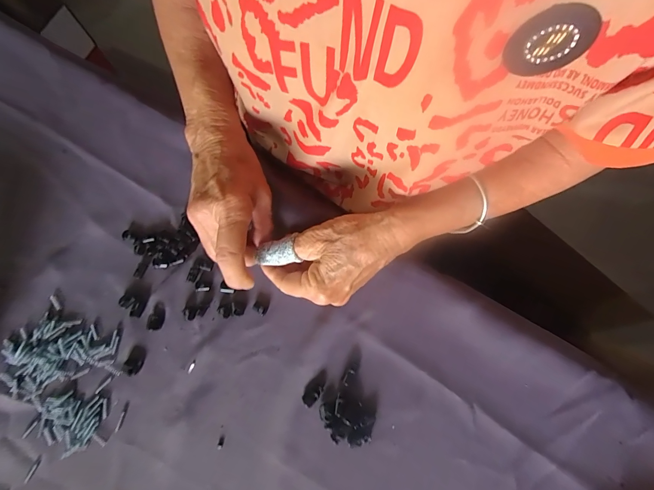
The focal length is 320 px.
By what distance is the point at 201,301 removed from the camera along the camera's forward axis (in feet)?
1.016

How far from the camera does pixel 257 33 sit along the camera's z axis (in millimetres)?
193

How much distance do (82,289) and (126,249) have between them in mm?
55

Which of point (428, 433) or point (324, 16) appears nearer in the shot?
point (324, 16)

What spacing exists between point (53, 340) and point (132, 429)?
112 mm

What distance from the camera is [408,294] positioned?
31.5 cm

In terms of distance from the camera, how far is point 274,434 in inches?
11.19

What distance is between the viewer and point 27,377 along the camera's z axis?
0.288 m

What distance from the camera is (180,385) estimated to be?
29.3 cm

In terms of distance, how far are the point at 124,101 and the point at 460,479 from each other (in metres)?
0.514

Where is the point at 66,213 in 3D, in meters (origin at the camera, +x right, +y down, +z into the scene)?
(-0.264, -0.032, 0.324)

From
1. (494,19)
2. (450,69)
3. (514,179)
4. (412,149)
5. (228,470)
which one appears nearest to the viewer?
(494,19)

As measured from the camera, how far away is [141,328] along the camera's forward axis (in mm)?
302

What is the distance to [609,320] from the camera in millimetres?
575

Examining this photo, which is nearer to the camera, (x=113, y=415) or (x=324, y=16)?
(x=324, y=16)

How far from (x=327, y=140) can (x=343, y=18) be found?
94 mm

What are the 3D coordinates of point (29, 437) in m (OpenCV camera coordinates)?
(-0.259, 0.168, 0.278)

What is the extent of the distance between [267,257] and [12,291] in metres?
0.253

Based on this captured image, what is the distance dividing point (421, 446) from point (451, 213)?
211mm

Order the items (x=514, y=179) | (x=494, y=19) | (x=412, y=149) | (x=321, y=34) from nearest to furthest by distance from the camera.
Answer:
(x=494, y=19), (x=321, y=34), (x=412, y=149), (x=514, y=179)

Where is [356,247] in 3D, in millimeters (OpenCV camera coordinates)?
(22, 2, 244)

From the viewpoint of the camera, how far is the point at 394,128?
206 mm
